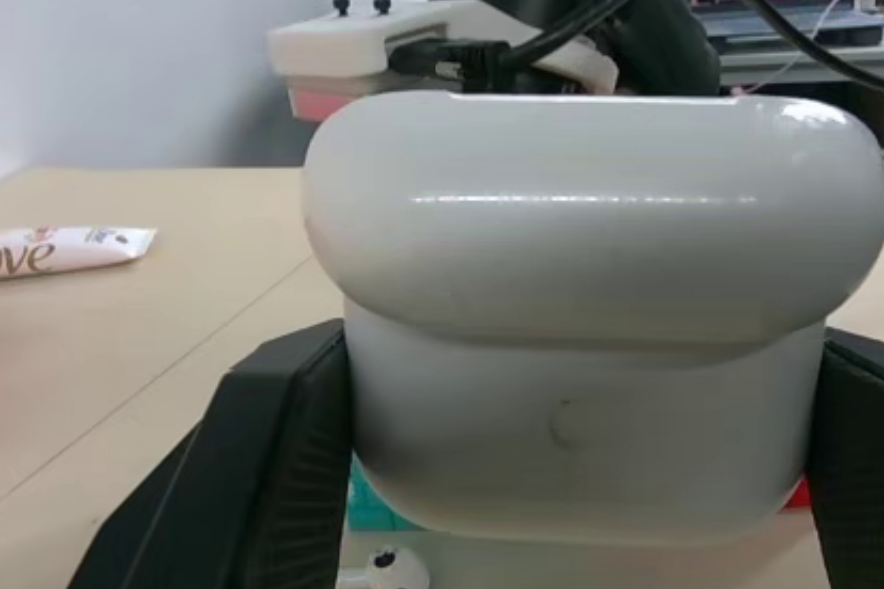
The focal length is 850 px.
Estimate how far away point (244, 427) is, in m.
0.072
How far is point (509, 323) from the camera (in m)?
0.079
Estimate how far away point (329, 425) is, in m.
0.083
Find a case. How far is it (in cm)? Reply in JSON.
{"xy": [594, 314], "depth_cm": 7.7}
